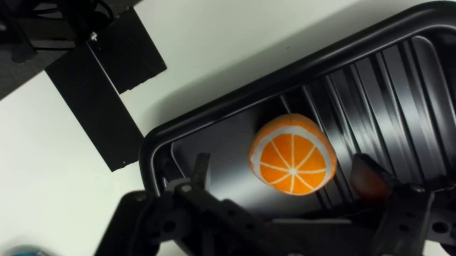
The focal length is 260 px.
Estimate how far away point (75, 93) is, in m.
0.225
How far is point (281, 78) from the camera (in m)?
0.167
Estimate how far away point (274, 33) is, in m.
0.184
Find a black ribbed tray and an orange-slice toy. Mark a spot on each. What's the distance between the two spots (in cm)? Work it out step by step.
Black ribbed tray: at (228, 113), depth ≈ 17.9 cm
Orange-slice toy: at (294, 154), depth ≈ 16.6 cm
Difference in the image plane ≈ 5.0 cm
Depth difference = 17.9 − 16.6 = 1.3 cm
Distance = √(difference in the image plane² + depth difference²) = √(5.0² + 1.3²) = 5.2 cm
